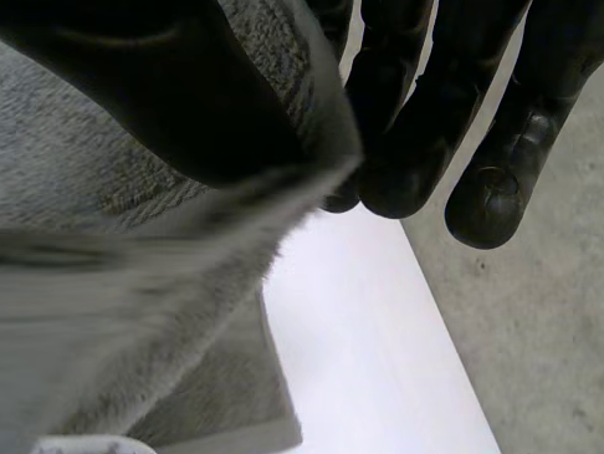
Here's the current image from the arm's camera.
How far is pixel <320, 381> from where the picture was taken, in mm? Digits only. 419
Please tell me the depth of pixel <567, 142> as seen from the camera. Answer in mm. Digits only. 560
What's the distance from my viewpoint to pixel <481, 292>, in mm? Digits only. 611
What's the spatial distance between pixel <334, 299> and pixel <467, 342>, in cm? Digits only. 23.9
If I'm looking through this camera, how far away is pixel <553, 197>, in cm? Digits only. 56.6
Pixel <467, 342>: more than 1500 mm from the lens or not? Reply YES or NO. NO
